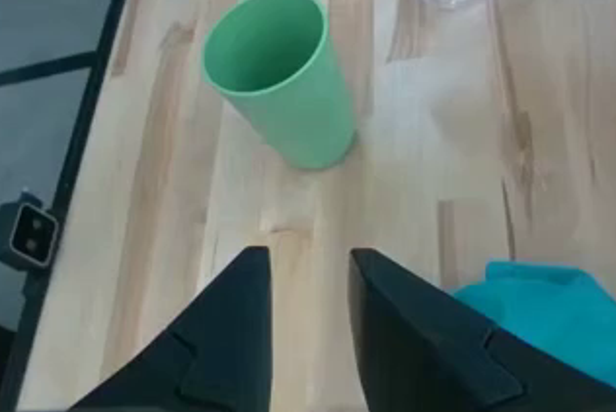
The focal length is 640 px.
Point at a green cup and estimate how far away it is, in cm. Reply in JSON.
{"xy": [269, 57], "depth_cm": 46.0}
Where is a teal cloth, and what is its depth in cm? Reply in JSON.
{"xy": [546, 303], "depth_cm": 32.6}
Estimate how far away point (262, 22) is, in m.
0.437
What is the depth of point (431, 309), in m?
0.082
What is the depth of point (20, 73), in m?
2.139
